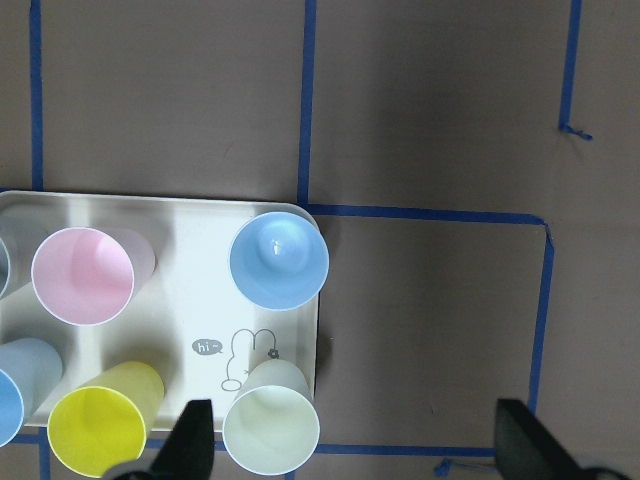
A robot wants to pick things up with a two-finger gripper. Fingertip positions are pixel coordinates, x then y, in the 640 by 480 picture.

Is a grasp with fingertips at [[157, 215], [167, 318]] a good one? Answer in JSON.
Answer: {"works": false, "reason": "slips"}

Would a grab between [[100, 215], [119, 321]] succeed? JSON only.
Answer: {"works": true}

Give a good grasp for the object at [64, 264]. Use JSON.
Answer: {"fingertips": [[92, 215], [139, 307]]}

